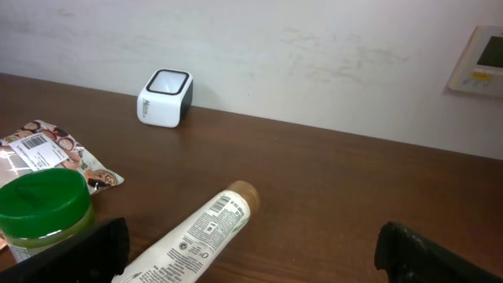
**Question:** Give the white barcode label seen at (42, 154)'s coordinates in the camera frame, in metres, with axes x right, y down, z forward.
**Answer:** [-0.275, 0.018, 0.337]

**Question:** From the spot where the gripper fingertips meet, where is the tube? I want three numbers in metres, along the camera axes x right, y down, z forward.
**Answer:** [-0.067, 0.075, 0.137]

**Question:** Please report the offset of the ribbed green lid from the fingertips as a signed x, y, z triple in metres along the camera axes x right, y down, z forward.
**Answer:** [-0.174, 0.014, 0.122]

